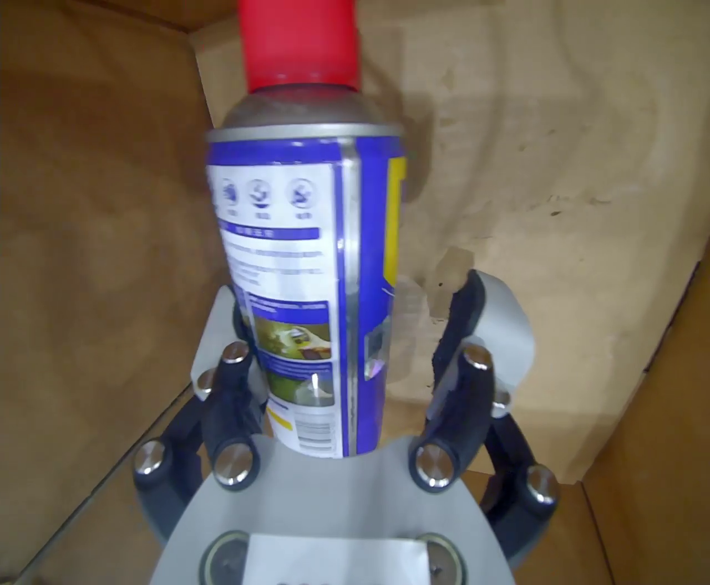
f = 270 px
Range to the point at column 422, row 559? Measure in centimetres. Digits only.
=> 4.5
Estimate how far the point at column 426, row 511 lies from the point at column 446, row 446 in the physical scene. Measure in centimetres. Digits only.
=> 1.4
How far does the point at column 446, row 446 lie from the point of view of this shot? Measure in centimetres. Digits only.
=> 6.0
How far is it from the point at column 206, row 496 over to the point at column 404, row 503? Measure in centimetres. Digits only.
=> 4.3
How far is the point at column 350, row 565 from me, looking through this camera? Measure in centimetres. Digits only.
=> 4.5
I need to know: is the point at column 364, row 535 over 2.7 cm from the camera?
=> yes
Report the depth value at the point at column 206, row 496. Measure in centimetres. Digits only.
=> 5.6
